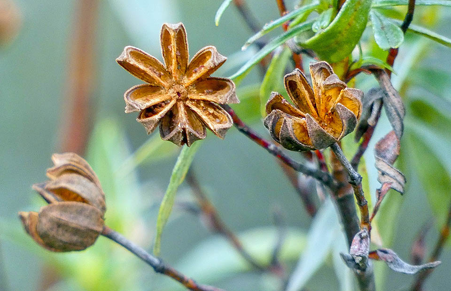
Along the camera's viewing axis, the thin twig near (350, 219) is 10.0 cm out.
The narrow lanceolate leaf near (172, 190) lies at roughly 10.5 cm from the camera.
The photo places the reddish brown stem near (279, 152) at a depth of 10.1 cm.
